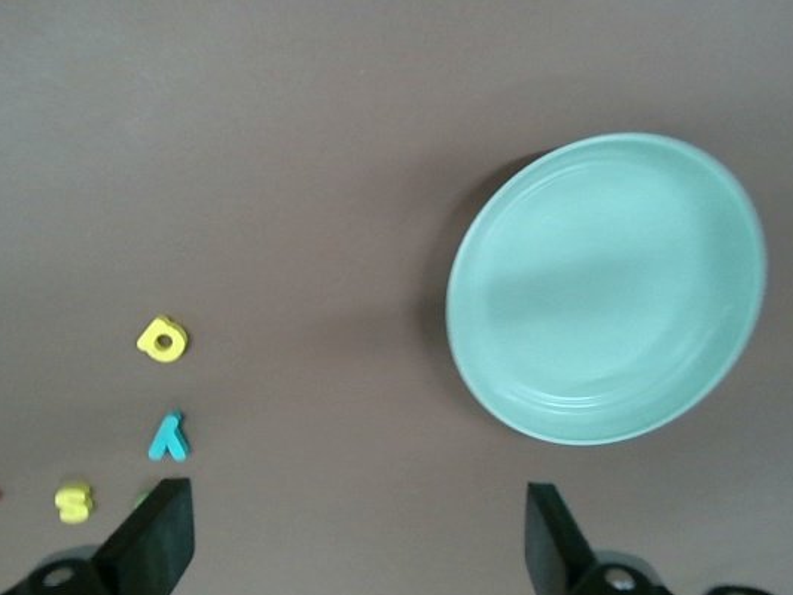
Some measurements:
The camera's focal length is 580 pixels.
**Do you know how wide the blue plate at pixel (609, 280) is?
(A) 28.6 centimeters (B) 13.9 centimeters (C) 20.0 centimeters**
C

